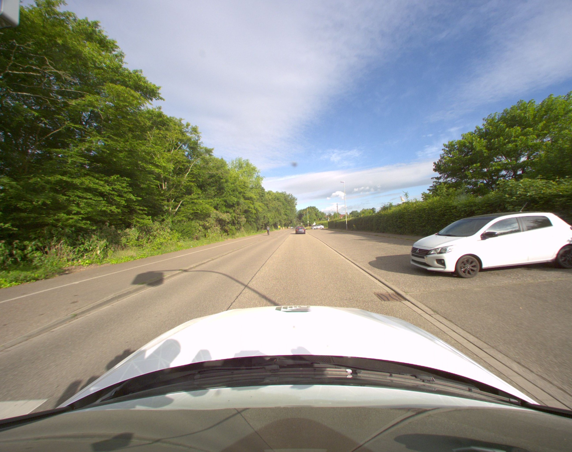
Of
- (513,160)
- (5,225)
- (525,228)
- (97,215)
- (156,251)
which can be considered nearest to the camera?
(525,228)

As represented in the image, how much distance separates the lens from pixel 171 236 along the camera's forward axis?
55.2 ft

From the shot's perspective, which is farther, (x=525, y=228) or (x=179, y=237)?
(x=179, y=237)

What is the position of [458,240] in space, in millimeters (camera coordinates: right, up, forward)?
(4308, -398, 5479)

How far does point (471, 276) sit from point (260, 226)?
170ft

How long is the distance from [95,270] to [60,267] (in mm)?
967

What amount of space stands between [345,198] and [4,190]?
34676 millimetres

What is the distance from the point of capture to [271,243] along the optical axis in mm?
19155

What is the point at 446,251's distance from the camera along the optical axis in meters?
5.43

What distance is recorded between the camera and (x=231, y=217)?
99.5 feet

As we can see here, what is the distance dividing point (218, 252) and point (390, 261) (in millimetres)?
10255

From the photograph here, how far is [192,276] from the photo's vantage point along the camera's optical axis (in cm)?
720

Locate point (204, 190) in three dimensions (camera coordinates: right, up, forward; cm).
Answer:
(-1224, 486, 3065)

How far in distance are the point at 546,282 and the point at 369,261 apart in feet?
15.2

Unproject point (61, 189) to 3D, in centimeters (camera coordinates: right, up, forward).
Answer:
(-1056, 159, 990)

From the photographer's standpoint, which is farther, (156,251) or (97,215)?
(156,251)

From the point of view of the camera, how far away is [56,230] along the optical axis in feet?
29.2

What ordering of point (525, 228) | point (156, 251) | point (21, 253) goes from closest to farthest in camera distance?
point (525, 228)
point (21, 253)
point (156, 251)

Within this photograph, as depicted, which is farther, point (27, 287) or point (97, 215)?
point (97, 215)

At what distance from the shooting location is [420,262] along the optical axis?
6.21m

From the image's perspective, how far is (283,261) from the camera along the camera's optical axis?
9103 millimetres

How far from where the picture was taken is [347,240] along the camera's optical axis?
732 inches

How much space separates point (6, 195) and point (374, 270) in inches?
523
